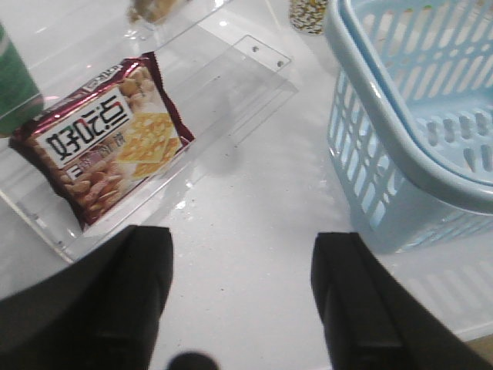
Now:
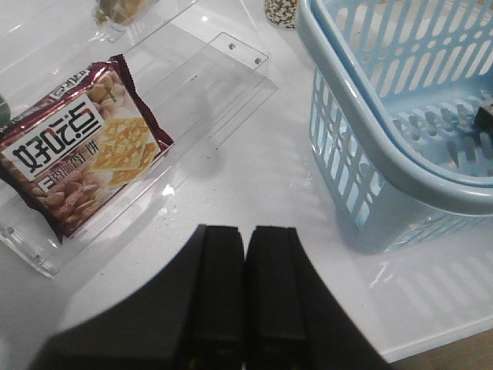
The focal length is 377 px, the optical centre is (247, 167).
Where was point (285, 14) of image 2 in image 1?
[309, 19]
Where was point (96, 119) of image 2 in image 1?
[125, 112]
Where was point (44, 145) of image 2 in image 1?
[75, 134]
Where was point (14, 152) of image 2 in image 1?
[47, 139]
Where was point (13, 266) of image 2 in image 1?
[37, 250]
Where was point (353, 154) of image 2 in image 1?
[371, 155]
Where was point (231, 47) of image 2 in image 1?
[254, 50]
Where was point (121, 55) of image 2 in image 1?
[152, 53]
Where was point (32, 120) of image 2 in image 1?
[66, 110]
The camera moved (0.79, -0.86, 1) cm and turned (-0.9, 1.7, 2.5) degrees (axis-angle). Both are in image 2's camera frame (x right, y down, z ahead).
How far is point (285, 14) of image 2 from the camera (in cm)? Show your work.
Same point in image 1: (309, 19)
Lens distortion: small
Without the rotation = (309, 19) rotated by (0.9, -1.7, -2.5) degrees = (291, 10)
Shift in x = 291 - 285 = 6 px, too small to triangulate
Estimated depth ~ 53.7 cm
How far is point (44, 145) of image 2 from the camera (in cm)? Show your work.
Same point in image 1: (75, 134)
Lens distortion: small
Without the rotation = (75, 134) rotated by (0.9, -1.7, -2.5) degrees = (60, 135)
Shift in x = 60 - 44 = 16 px
Pixels from centre = 60 - 247 = -187 px
Depth = (focal length * move right - pixels from centre * move ahead) / shift = (377 * 0.79 - (-187) * 1) / 16 = (297.83 - (-187)) / 16 = 484.83 / 16 = 30.3 cm
